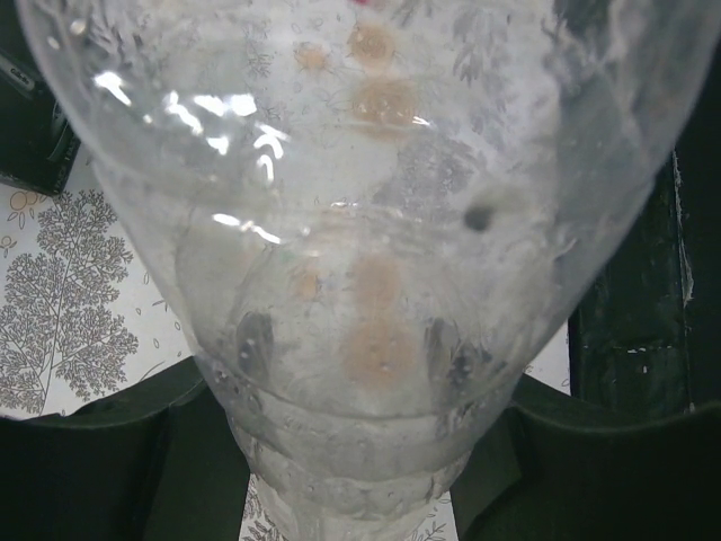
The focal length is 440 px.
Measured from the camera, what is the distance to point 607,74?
0.933 ft

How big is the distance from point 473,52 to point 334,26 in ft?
0.30

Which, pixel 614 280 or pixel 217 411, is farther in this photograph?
pixel 614 280

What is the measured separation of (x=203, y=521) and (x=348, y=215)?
193 millimetres

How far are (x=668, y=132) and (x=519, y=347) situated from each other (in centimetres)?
17.0

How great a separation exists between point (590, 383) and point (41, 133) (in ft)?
1.10

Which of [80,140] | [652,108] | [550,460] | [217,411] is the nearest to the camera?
[550,460]

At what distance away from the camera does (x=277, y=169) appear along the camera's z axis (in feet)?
0.87

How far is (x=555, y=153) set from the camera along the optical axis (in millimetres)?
278

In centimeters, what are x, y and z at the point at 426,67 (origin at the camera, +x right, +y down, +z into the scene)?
(4.8, -13.4, 28.3)

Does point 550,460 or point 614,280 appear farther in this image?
point 614,280

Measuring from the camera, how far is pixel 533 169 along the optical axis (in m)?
0.27

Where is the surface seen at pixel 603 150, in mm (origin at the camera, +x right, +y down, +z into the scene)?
(162, -80, 281)

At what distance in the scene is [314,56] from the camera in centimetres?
28.0

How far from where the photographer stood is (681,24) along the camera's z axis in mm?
284

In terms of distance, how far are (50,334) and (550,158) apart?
31.9 cm

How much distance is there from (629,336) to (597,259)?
49 millimetres

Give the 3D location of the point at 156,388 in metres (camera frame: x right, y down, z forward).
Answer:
(-0.039, 0.023, 0.088)

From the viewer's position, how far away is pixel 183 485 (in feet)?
0.27

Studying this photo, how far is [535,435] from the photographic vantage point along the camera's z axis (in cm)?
6.8

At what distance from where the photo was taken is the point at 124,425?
0.198 feet

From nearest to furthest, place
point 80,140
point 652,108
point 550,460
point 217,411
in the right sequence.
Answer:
point 550,460 < point 217,411 < point 80,140 < point 652,108
